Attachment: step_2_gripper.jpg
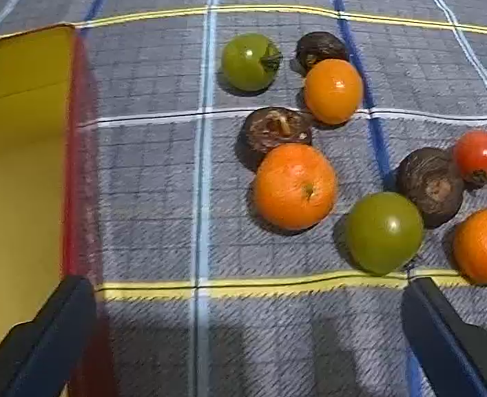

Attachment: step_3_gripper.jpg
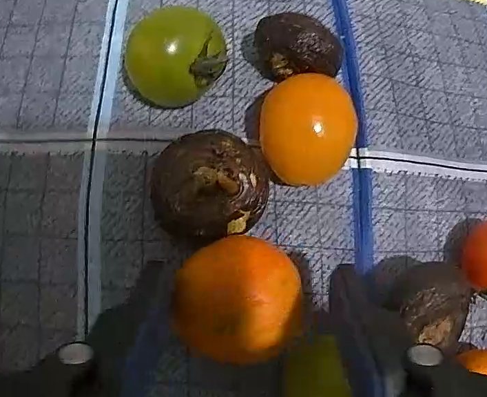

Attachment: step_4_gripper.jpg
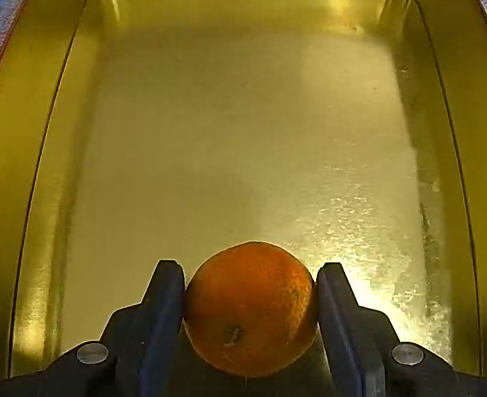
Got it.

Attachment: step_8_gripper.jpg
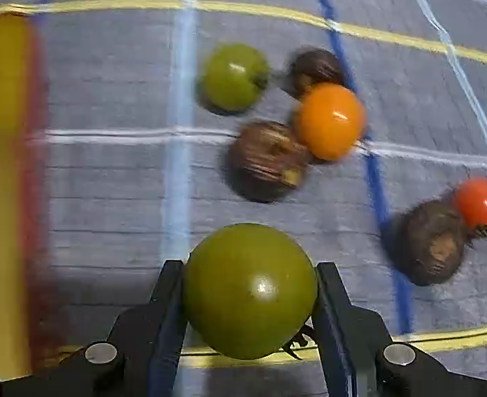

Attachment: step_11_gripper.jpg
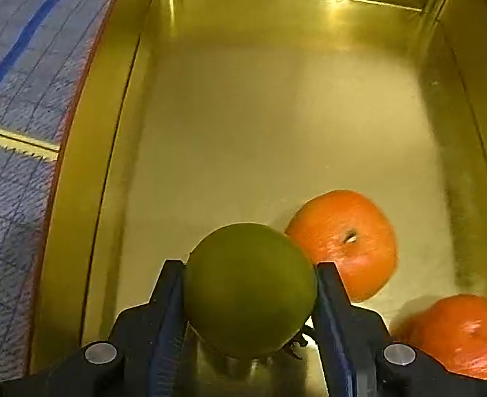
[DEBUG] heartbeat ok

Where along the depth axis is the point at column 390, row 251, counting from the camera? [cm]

13.5

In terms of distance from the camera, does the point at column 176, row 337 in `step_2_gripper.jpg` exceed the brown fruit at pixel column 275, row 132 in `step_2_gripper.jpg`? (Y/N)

N

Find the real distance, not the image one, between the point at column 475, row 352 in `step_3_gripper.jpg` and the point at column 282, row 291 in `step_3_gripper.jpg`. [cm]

9.0

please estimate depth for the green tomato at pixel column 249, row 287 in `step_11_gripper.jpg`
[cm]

10.0

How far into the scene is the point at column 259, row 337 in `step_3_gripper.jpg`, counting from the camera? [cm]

11.0

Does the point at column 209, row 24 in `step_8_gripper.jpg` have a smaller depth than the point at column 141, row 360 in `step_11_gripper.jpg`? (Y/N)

N

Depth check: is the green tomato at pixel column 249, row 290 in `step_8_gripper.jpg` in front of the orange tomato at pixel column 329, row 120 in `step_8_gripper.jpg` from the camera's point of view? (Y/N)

Y

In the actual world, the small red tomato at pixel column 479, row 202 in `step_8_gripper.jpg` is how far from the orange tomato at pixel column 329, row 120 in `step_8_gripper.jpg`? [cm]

8.9

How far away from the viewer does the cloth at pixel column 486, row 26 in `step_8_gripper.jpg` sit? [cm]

33.2

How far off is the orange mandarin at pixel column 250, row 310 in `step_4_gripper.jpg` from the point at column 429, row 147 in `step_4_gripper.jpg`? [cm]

10.9

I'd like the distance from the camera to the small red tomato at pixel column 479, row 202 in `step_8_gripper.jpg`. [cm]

19.4

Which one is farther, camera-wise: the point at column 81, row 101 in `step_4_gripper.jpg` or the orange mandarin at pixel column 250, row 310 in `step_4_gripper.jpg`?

point at column 81, row 101 in `step_4_gripper.jpg`

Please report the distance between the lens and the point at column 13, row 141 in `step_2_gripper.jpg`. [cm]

24.3

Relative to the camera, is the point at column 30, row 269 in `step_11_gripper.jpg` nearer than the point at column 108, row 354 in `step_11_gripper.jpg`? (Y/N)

N

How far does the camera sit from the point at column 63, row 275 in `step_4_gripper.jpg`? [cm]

14.5

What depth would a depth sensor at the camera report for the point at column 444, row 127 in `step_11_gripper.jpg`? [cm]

19.1

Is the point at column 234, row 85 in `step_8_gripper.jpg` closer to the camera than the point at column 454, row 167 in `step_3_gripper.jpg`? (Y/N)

N

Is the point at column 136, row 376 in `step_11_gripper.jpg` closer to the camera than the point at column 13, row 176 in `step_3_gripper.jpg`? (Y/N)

Y

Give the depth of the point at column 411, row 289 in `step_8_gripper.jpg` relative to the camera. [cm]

19.0

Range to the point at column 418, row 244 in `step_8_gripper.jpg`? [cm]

17.7

